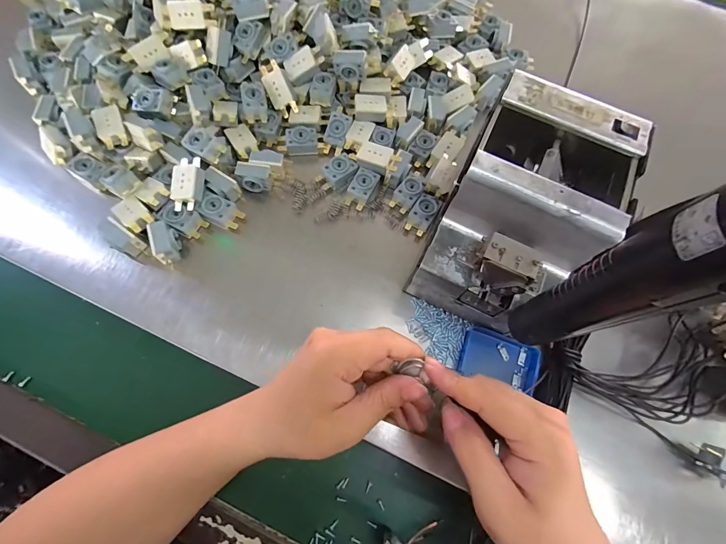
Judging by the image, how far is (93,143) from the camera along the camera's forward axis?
0.37m

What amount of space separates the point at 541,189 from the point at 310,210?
0.24 metres

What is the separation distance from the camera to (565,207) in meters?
0.25

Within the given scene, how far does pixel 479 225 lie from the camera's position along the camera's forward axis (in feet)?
1.02

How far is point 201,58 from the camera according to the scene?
0.41 meters

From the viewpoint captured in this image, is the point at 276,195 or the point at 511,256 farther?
the point at 276,195

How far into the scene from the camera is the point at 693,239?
0.12m

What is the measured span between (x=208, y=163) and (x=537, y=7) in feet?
1.96

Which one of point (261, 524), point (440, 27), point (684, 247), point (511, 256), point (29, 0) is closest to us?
point (684, 247)

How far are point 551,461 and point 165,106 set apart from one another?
1.579 feet

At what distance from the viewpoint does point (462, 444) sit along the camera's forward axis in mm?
209

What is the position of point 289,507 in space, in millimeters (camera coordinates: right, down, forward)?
(-68, 217, 321)

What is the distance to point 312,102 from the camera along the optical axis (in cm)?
42.0

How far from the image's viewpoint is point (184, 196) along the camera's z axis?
1.201 ft

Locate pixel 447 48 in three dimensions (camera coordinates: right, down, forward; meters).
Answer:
(0.117, -0.308, 0.481)

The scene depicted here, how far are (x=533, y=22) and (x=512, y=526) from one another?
2.382 ft

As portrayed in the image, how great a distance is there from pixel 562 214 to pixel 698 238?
0.14 metres

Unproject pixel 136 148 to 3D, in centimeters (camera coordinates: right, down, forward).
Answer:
(-25.4, -13.9, 39.3)

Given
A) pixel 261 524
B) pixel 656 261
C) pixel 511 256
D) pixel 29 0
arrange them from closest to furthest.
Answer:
pixel 656 261 → pixel 511 256 → pixel 261 524 → pixel 29 0

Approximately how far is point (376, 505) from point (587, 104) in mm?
397

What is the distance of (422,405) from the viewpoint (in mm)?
249

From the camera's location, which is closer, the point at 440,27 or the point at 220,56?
the point at 220,56

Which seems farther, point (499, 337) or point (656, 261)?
point (499, 337)
